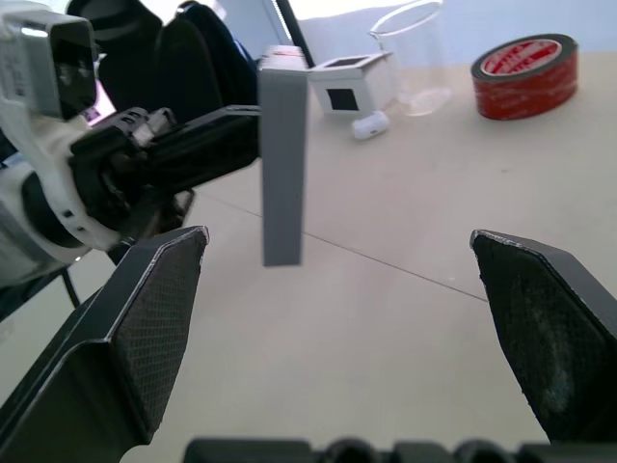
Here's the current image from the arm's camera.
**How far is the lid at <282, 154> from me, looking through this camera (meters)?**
0.121 m.

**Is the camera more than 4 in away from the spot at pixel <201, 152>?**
Yep.

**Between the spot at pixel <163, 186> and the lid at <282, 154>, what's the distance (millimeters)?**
80 mm.

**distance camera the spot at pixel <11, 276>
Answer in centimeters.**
19.3 cm.

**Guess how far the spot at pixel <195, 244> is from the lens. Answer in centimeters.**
9.7 cm.

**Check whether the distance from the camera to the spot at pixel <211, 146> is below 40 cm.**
Yep.

